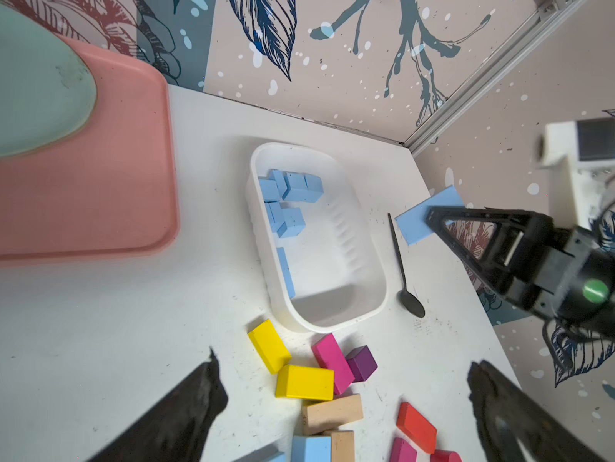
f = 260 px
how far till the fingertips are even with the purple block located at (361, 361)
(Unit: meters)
approximately 0.157 meters
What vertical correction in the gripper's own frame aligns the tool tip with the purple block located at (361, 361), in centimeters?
down: 20.3 centimeters
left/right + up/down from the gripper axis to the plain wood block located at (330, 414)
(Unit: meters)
left: 0.014 meters / down: 0.220 meters
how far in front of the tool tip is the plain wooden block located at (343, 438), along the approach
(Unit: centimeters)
approximately 8.7 centimeters
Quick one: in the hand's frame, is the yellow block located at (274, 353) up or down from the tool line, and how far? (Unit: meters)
down: 0.160 meters
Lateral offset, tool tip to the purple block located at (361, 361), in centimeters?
right: 2.3 centimeters
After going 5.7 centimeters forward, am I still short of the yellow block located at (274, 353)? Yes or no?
yes
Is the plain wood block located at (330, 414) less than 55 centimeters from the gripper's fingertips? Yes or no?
yes
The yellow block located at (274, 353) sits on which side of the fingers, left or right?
left
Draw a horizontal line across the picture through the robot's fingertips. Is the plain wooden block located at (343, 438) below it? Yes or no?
yes
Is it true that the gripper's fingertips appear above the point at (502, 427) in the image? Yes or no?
yes
